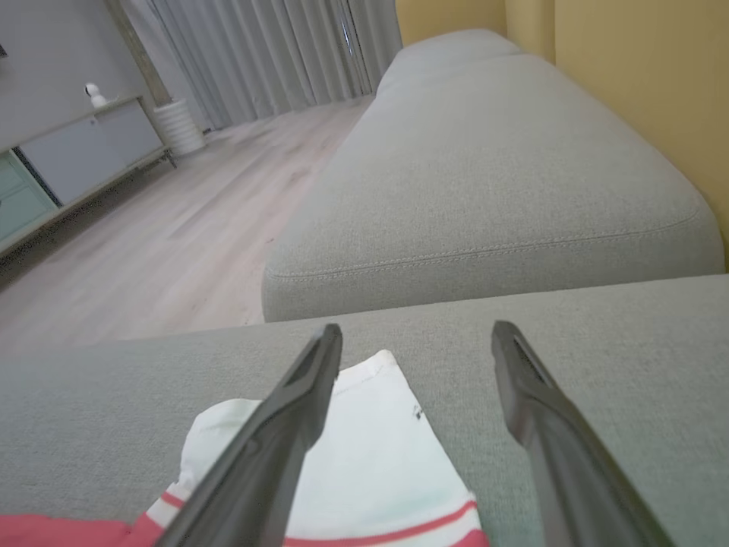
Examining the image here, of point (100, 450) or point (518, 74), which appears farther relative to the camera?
point (518, 74)

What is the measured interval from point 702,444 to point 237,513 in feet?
0.633

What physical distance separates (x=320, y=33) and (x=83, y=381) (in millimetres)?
3440

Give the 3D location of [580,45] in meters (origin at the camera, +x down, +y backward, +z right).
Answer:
(-0.543, -0.859, 0.510)

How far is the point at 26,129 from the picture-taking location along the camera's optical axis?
2.216 m

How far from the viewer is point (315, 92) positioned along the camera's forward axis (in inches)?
133.94

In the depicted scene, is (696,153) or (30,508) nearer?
(30,508)

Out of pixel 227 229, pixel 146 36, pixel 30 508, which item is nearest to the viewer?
pixel 30 508

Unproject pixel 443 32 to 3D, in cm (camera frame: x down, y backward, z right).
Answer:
(-141.3, -224.3, 46.8)

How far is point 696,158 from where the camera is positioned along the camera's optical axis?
1.346ft

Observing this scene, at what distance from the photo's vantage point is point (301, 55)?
3272 mm

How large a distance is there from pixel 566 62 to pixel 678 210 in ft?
2.842

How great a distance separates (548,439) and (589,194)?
401 mm

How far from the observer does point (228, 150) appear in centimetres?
289.7

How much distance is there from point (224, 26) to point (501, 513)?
3954 mm

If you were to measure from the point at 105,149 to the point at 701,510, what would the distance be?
112.39 inches

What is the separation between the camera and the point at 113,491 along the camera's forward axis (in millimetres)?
216

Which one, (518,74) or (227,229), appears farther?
(227,229)

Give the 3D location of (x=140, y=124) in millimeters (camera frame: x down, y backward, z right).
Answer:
(-934, -2592, -1410)

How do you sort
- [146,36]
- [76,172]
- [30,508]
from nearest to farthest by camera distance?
[30,508], [76,172], [146,36]

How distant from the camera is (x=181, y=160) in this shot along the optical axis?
3041 millimetres

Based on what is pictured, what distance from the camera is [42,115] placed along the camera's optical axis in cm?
230.4

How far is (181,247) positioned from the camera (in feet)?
5.177
